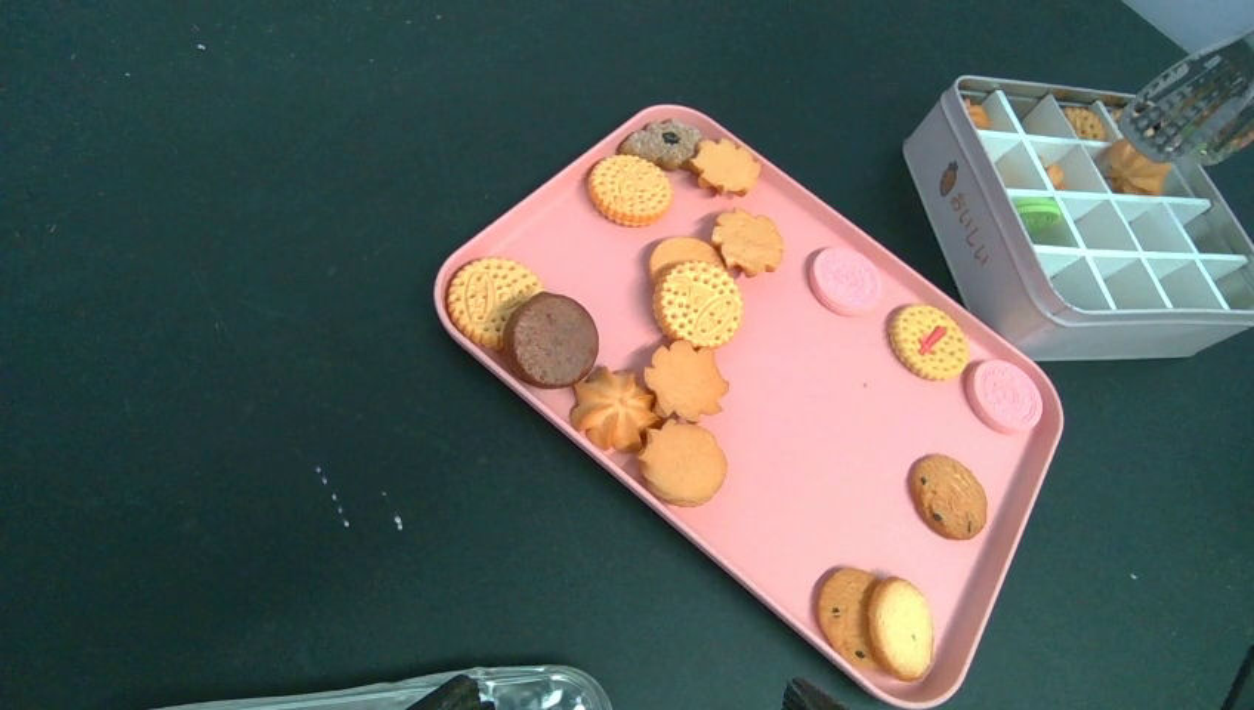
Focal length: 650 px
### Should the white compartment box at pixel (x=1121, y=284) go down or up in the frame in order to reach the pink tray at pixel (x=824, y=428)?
down

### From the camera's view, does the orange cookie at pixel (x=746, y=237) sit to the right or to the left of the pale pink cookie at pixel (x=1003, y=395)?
left

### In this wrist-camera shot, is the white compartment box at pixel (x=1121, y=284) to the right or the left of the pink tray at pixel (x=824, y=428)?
right

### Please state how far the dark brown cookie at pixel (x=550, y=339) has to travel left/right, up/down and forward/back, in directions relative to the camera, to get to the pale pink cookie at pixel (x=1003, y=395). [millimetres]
246 millimeters right, 29 millimeters down and 69 millimeters forward

